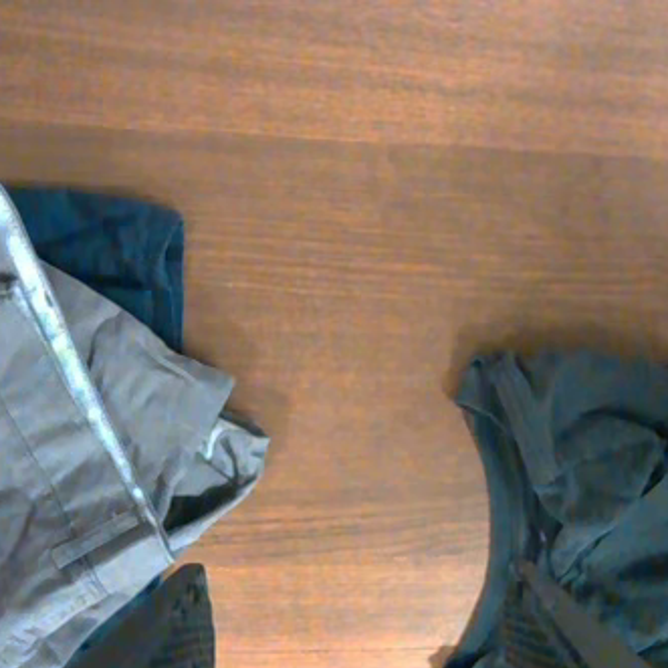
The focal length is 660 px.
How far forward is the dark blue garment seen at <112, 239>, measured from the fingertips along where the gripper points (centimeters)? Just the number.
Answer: 32.2
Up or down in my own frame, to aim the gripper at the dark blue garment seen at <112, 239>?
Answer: down
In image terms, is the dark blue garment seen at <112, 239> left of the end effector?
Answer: yep
